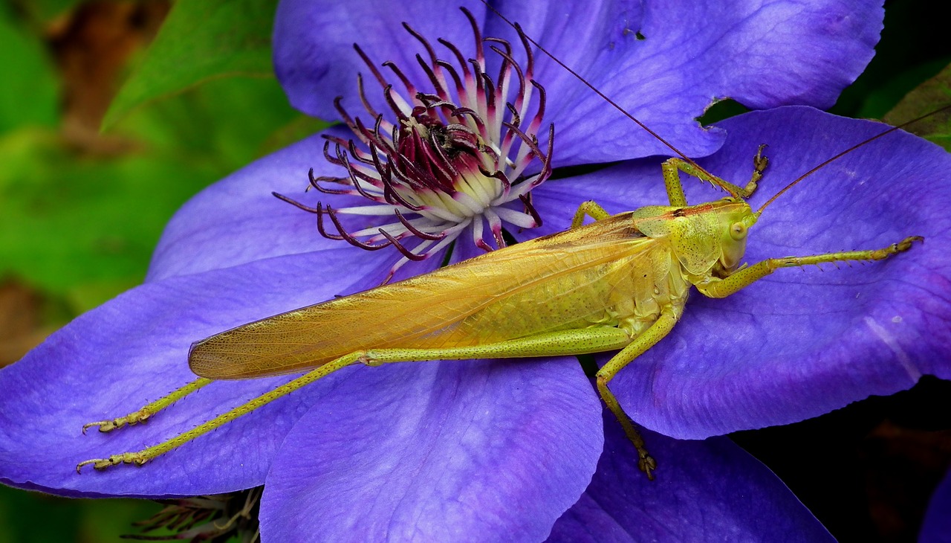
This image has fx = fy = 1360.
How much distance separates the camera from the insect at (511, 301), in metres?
0.124 m

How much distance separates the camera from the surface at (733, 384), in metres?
0.112 m

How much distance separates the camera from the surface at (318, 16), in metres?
0.153 m

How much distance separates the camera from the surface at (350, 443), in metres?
0.123 m

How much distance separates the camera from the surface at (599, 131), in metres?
0.138 m

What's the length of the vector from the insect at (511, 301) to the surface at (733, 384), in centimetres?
2.3 cm

